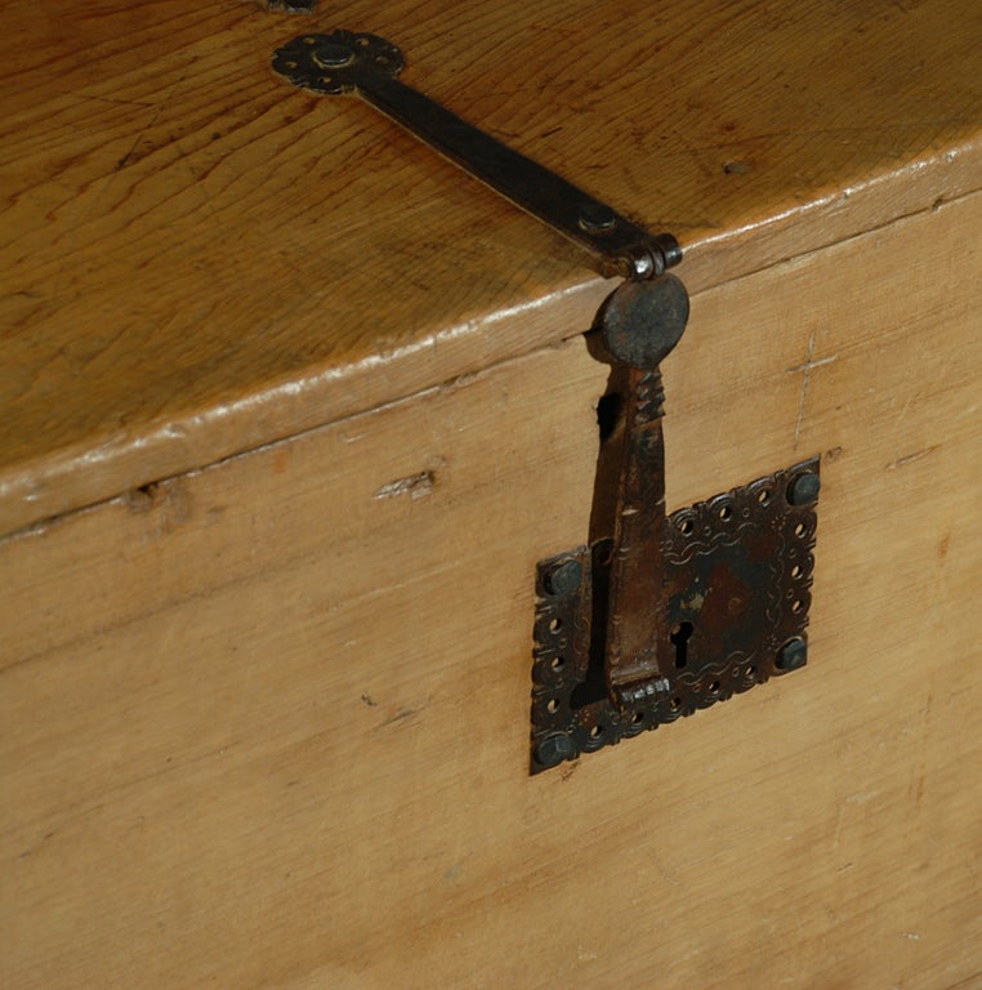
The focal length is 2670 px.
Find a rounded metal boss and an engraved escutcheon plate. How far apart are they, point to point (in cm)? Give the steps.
Rounded metal boss: at (336, 61), depth ≈ 119.2 cm
Engraved escutcheon plate: at (704, 615), depth ≈ 116.7 cm
Gap in the image plane ≈ 29.5 cm
Depth gap = 119.2 - 116.7 = 2.5 cm
Total distance = √(gap in the image plane² + depth gap²) = √(29.5² + 2.5²) = 29.6 cm
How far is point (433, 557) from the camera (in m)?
1.079
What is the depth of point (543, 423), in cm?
107.8
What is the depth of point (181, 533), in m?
1.005
